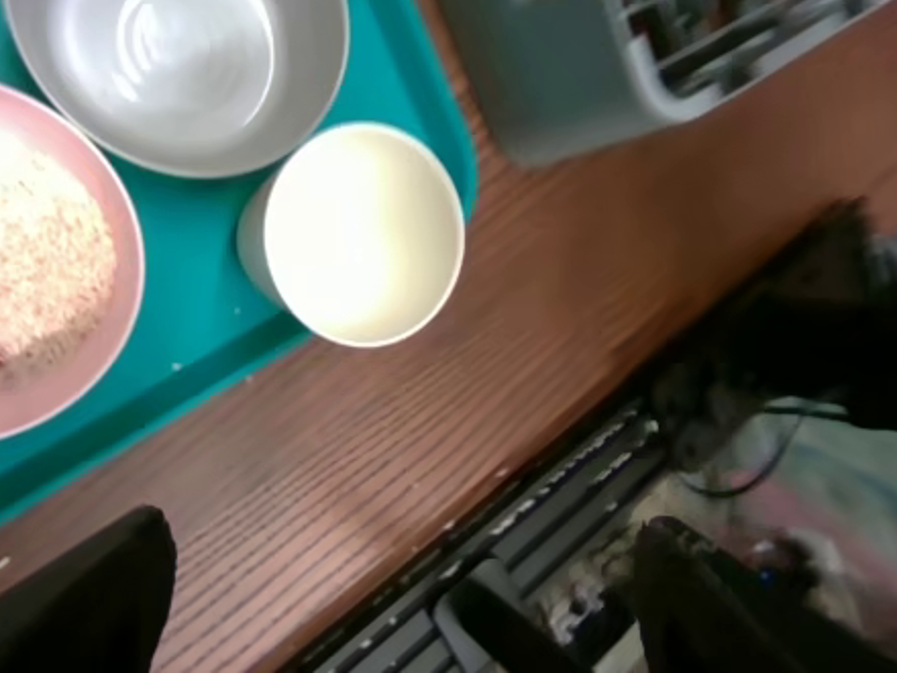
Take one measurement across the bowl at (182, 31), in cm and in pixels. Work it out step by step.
Real size ≈ 11.6 cm
Edge pixels: (23, 58), (345, 58)
Size in pixels = 345 - 23 = 322 px
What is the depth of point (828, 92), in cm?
47.8
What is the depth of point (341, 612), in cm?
33.2
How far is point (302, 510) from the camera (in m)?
0.319
